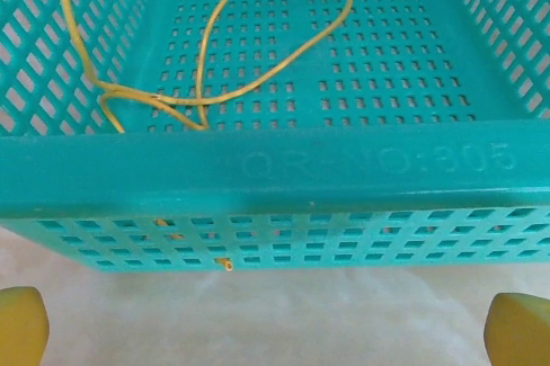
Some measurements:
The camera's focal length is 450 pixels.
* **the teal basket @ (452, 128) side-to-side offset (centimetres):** 3.2 right
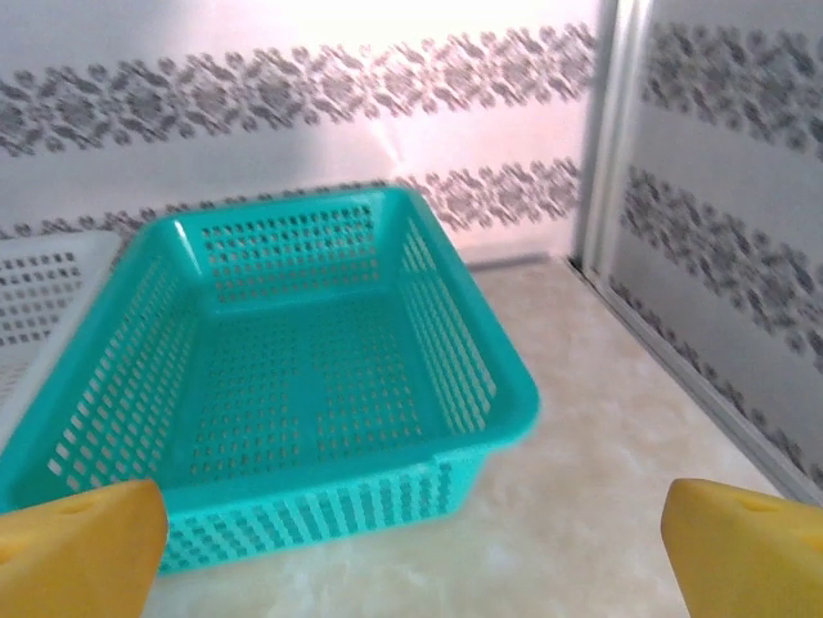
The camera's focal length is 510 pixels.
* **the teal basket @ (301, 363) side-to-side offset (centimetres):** 9.6 left
